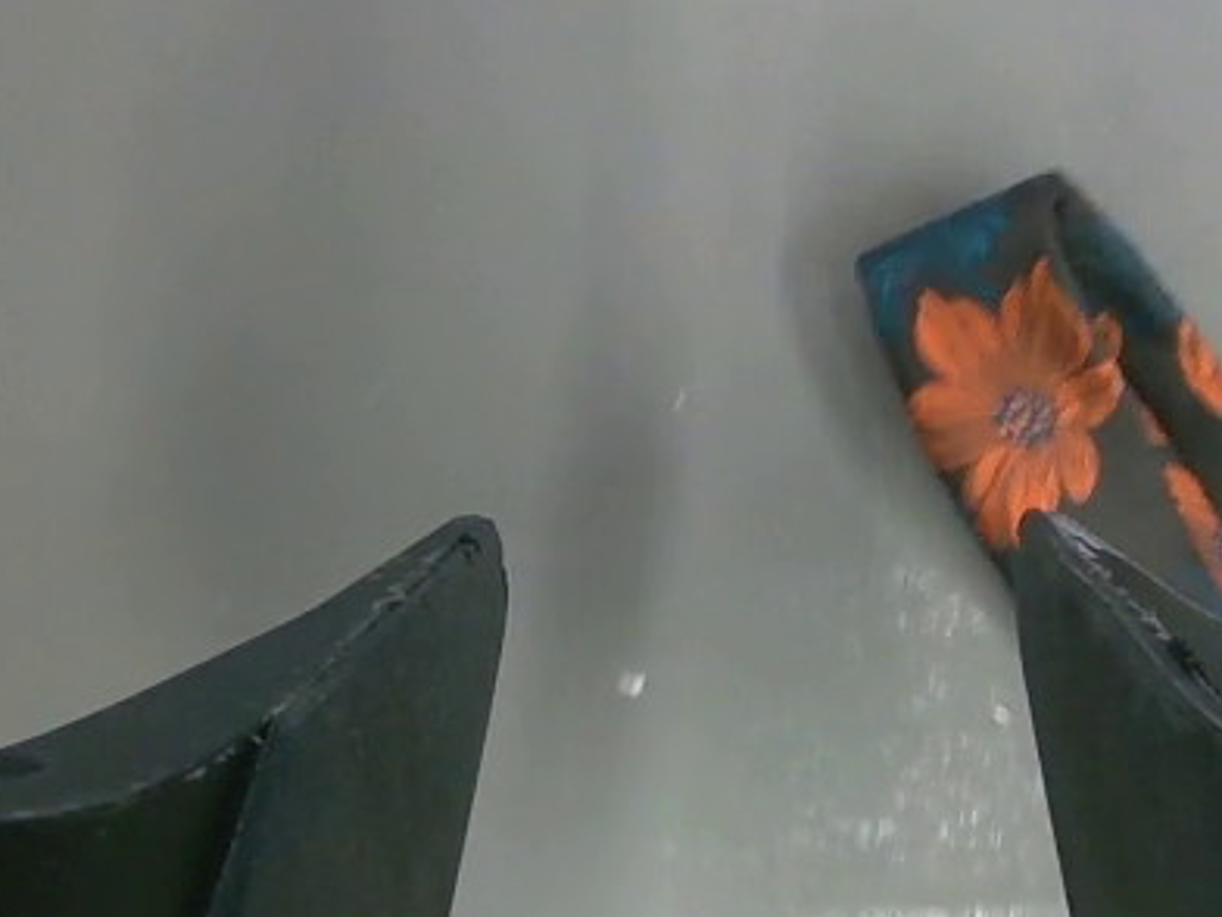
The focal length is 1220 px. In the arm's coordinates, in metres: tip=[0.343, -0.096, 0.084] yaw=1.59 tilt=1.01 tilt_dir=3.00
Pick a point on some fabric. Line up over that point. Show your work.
Fabric: pixel (1064, 388)
Spot straight below the gripper: (664, 543)
Gap right in the picture ≈ 0.056 m
Gap up in the picture ≈ 0.025 m
Picture right, in the arm's axes = (cos(yaw), sin(yaw)) = (cos(1.59), sin(1.59)) = (-0.019, 1.000)
Picture up, in the arm's axes = (-sin(yaw), cos(yaw)) = (-1.000, -0.019)
Move = gap right × picture right + gap up × picture up = 0.056 × (-0.019, 1.000) + 0.025 × (-1.000, -0.019) = (-0.026, 0.056) m
New position = tip + move = (0.343, -0.096) + (-0.026, 0.056) = (0.317, -0.040) m
Length of the move = √((-0.026)² + 0.056²) = 0.062 m
Lined up already (within 0.02 m)? 0.062 ≥ 0.02, so no
